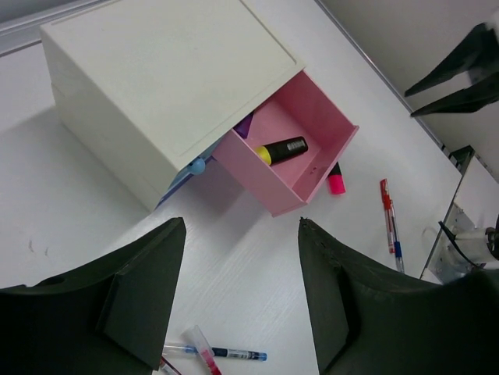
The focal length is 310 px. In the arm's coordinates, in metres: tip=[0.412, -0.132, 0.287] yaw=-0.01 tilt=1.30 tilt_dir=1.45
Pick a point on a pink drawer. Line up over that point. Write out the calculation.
Pink drawer: at (299, 109)
Going straight down, the gripper lands at: (164, 284)
Error right in the image ≈ 0.150 m
Error up in the image ≈ 0.235 m
Image right, in the arm's axes = (cos(yaw), sin(yaw)) = (cos(-0.01), sin(-0.01)) = (1.000, -0.010)
Image up, in the arm's axes = (-sin(yaw), cos(yaw)) = (0.010, 1.000)
Move = error right × image right + error up × image up = 0.150 × (1.000, -0.010) + 0.235 × (0.010, 1.000) = (0.152, 0.233) m
New position = tip + move = (0.412, -0.132) + (0.152, 0.233) = (0.564, 0.101) m
Length of the move = √(0.152² + 0.233²) = 0.278 m
Lined up to begin with (within 0.02 m)? 0.278 ≥ 0.02, so no
